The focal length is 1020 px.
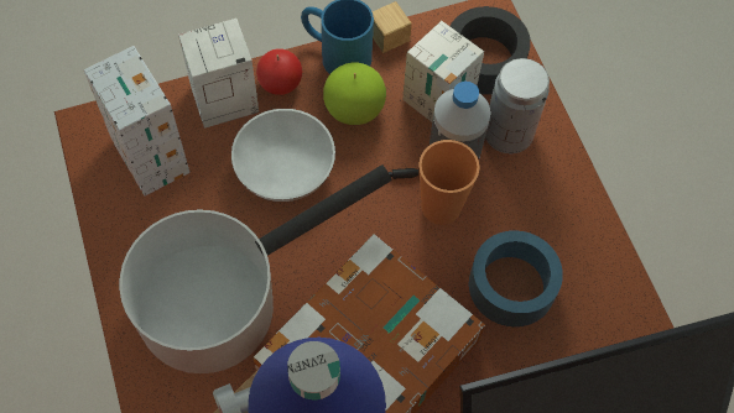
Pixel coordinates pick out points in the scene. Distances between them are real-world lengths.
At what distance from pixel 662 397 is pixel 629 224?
99.2 centimetres

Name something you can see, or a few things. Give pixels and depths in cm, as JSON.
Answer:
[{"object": "cup", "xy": [446, 173], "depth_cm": 126.3}, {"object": "box", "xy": [219, 72], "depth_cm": 123.4}, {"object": "mug", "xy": [343, 25], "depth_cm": 136.7}, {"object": "jar", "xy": [516, 105], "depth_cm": 122.2}]

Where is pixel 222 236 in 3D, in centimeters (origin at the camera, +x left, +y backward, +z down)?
(17.5, -122.7, 3.7)

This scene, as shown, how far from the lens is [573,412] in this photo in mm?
1073

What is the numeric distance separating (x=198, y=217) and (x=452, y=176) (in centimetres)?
31.6

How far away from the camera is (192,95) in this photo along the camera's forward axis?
135.6cm

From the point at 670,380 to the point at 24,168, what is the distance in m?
1.456

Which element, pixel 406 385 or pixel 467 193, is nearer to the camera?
pixel 406 385

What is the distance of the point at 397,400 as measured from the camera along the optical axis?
1120mm

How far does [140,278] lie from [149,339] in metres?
0.118

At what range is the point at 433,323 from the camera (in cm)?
115.9

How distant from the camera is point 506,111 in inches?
48.69

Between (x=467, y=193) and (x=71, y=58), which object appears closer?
(x=467, y=193)

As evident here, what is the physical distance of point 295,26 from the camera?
88.64 inches

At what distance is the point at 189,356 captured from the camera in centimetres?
112.5

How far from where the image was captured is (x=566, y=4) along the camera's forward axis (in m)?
2.291

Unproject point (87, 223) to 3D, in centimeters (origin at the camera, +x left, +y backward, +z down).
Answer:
(35.3, -127.0, 2.1)
